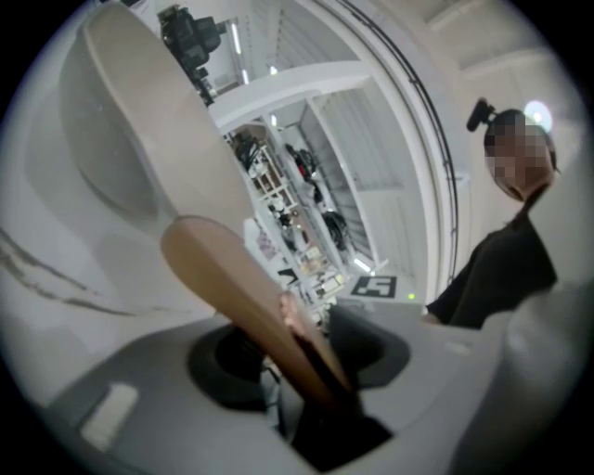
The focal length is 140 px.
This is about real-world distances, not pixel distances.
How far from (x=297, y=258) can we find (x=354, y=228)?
0.786 meters

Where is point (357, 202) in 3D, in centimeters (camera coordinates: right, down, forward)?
(56.8, -33.5, 124.8)

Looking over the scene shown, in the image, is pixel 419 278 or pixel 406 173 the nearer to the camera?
pixel 406 173

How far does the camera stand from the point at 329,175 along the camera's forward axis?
148.2 centimetres

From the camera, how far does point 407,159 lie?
1.164 meters

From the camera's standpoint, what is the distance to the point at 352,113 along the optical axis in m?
1.666

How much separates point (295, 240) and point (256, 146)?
113.0cm

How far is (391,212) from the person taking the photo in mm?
2217

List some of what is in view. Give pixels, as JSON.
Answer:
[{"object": "pan", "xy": [139, 139]}, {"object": "handle", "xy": [232, 277]}]

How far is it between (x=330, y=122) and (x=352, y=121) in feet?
2.074

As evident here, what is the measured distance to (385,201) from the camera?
7.253 ft

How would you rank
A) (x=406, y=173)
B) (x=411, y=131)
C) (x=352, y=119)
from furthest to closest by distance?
(x=352, y=119)
(x=406, y=173)
(x=411, y=131)

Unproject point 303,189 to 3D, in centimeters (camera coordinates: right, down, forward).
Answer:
(4.9, -38.8, 109.0)

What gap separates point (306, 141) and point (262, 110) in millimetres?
732

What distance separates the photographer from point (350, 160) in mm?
2459

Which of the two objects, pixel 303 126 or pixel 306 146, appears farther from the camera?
pixel 306 146

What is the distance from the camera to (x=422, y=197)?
1.254 meters

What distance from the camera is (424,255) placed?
1607mm
